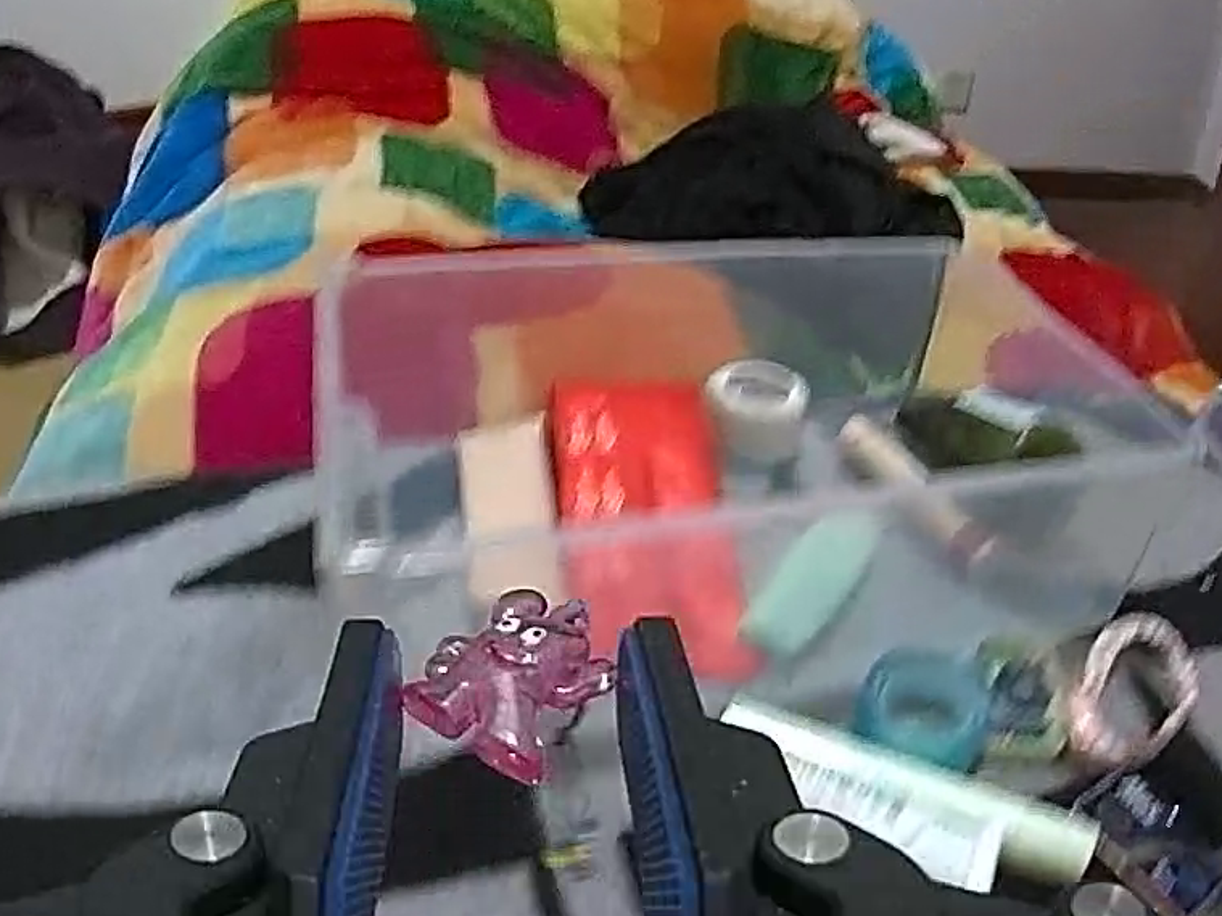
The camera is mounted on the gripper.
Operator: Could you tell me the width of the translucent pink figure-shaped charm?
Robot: 2.0 cm
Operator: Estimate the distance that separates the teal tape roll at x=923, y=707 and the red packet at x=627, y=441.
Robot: 13.5 cm
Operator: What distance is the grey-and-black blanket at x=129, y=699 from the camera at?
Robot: 25.4 cm
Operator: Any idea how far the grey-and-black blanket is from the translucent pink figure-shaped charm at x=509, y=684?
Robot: 17.1 cm
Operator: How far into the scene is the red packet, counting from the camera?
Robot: 33.4 cm
